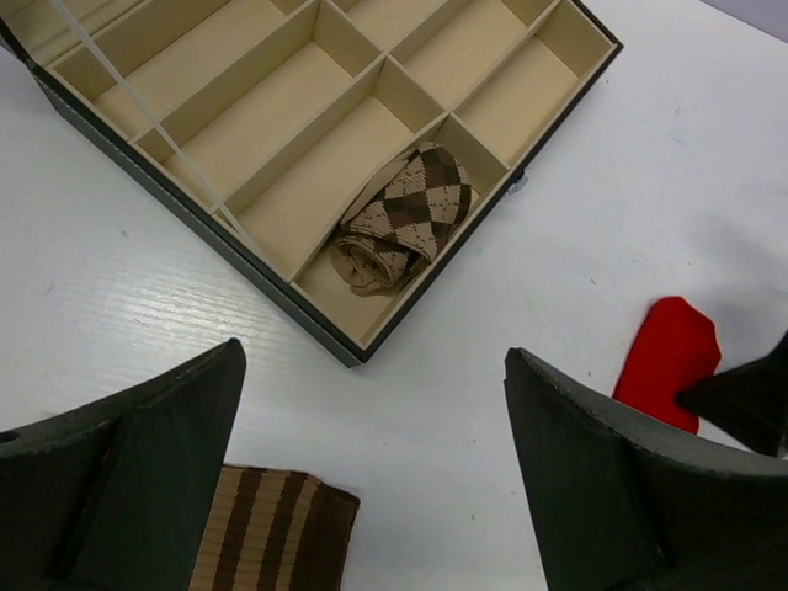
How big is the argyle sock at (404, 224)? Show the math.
Actual size ~ 10.8 cm
Edges: (345, 280), (463, 169)
Apparent size = sqrt((463 - 345)**2 + (280 - 169)**2) = 162 px
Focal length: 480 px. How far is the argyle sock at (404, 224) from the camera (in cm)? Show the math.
Distance = focal length * actual size / apparent size = 480 * 10.8 / 162 = 32.0 cm
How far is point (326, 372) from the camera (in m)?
0.32
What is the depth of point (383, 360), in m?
0.33
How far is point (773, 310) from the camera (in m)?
0.45
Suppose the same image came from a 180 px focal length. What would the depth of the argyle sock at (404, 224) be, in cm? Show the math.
Distance = focal length * actual size / apparent size = 180 * 10.8 / 162 = 12.0 cm
